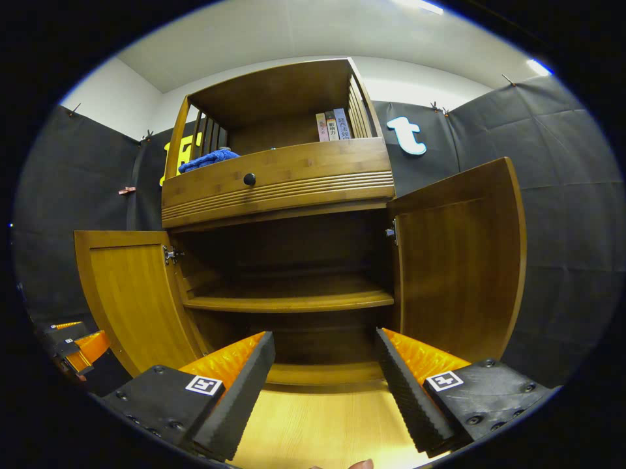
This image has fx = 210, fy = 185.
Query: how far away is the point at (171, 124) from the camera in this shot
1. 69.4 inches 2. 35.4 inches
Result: 2
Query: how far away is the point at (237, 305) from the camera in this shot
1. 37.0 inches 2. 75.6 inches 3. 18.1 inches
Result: 3
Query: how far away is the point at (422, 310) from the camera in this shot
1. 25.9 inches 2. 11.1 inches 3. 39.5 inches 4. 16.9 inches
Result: 2
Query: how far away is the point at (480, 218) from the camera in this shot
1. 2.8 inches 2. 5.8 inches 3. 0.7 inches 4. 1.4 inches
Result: 2
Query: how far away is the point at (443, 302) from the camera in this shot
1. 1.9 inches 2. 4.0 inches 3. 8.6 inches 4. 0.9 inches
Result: 3
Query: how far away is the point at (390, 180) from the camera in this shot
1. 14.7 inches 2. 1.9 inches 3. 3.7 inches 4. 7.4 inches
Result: 1
